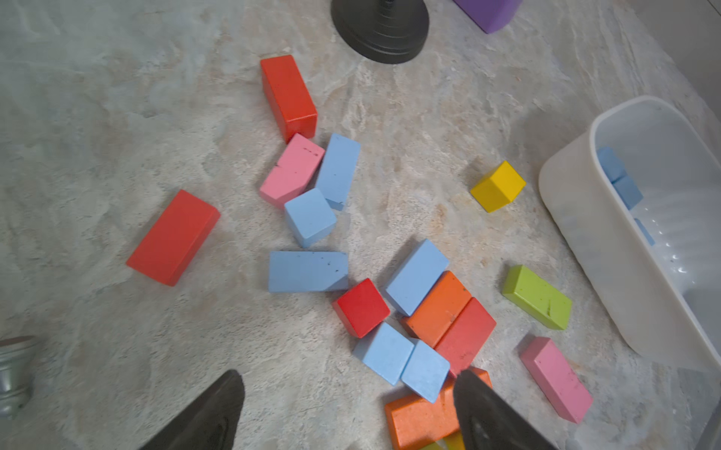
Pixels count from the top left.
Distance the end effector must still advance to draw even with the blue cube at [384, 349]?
5.8cm
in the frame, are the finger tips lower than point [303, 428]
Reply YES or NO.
NO
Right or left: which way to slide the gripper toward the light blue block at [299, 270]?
left
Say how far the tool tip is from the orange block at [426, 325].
11.9cm
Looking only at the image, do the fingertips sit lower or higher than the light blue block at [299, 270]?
lower
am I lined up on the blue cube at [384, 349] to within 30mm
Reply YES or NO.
NO
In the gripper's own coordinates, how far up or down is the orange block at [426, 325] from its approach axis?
down: 6.0cm
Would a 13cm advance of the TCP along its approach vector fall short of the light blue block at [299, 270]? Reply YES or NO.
NO
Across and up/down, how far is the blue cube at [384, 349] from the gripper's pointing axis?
right: 2.3cm; down: 5.4cm
